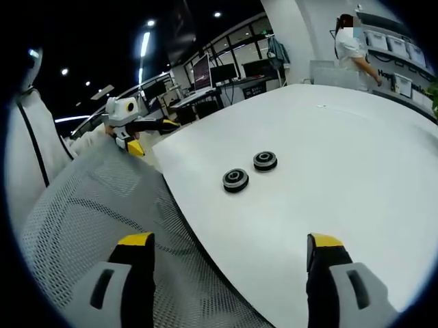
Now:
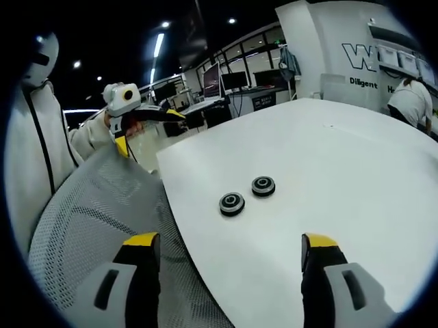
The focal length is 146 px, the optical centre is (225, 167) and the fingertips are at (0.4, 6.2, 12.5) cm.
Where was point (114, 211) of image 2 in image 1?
[113, 202]
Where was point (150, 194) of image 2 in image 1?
[151, 186]
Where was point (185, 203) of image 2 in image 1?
[186, 187]
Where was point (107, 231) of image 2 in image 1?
[106, 221]
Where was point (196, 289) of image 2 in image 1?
[205, 279]
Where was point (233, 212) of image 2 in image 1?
[236, 188]
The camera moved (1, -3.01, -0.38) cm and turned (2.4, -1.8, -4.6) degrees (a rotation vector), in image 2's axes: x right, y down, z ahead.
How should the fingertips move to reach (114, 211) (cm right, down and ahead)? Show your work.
Match in image 1: (113, 202)
Lens distortion: too large to triangulate
Estimated depth ≈ 17.8 cm
Right of the camera ≈ -18.1 cm
Down from the camera ≈ 7.1 cm
From the fingertips = (right, down, depth) - fingertips = (-18.1, 7.1, 17.8) - (0.4, 6.2, 12.5) = (-18.5, 0.9, 5.3) cm
Would the fingertips close on that exact spot? no
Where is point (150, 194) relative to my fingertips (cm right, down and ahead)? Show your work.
Match in image 1: (151, 186)
Lens distortion: too large to triangulate
Estimated depth ≈ 31.0 cm
Right of the camera ≈ -17.8 cm
Down from the camera ≈ 6.3 cm
From the fingertips = (right, down, depth) - fingertips = (-17.8, 6.3, 31.0) - (0.4, 6.2, 12.5) = (-18.2, 0.1, 18.5) cm
Would the fingertips close on that exact spot? no
